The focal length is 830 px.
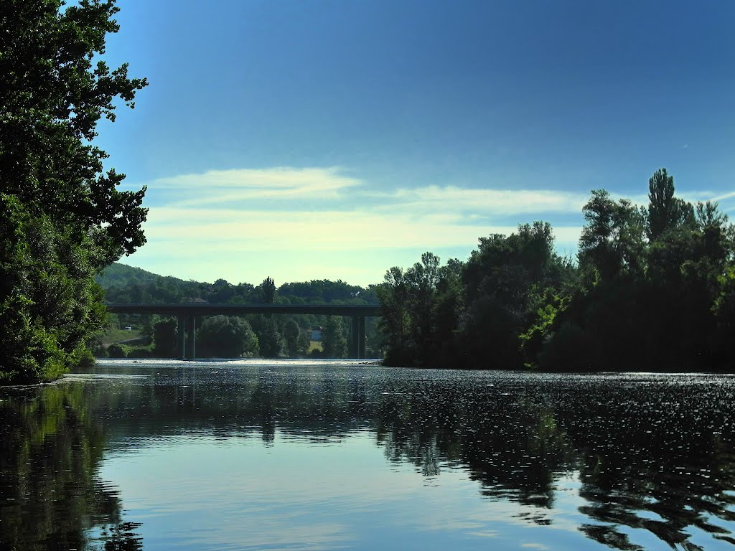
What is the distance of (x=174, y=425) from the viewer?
35.8 m

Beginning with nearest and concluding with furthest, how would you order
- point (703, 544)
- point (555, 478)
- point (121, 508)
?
1. point (703, 544)
2. point (121, 508)
3. point (555, 478)

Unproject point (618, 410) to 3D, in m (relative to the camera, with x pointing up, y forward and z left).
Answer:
(-7.29, 45.09, -13.58)

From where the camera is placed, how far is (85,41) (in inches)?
1275

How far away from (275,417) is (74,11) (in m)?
20.3

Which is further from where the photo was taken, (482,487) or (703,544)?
(482,487)

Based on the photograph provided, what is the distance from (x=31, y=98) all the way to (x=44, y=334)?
37.0 meters

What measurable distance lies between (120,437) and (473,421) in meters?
15.9

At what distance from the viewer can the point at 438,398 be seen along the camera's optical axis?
56.7 meters

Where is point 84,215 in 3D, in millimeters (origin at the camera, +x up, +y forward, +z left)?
(2566, 35656, 12122)

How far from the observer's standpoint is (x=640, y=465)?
23.6 metres

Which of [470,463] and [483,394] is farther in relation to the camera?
[483,394]

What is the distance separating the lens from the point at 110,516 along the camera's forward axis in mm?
16078

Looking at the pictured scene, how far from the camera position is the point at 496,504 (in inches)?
696

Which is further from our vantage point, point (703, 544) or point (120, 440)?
point (120, 440)

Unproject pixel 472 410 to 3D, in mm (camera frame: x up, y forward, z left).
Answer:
(-7332, 45375, -5728)

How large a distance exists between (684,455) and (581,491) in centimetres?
821

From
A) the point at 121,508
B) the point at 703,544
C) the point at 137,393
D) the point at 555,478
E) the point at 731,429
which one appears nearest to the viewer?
the point at 703,544

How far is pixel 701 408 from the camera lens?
4597 centimetres

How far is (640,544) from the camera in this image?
1382cm

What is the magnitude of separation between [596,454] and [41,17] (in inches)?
949

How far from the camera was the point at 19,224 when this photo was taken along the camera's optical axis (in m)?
29.8

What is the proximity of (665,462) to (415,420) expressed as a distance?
51.9 feet
